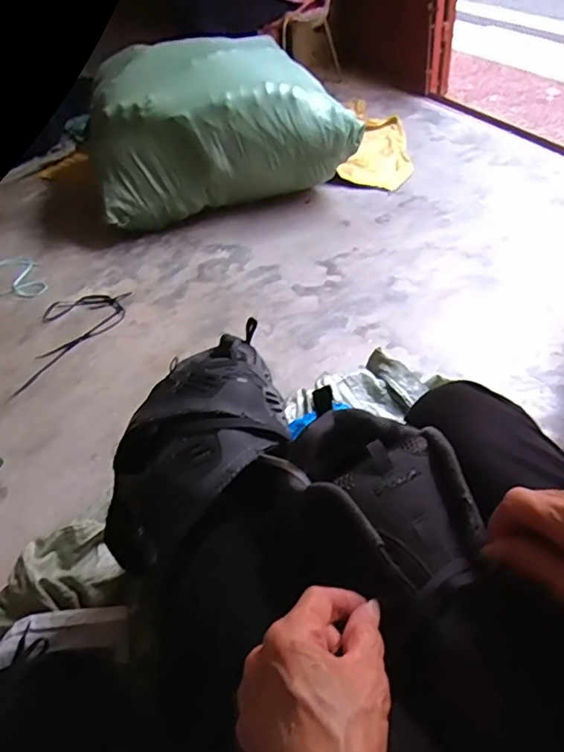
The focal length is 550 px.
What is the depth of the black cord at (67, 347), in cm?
131.6
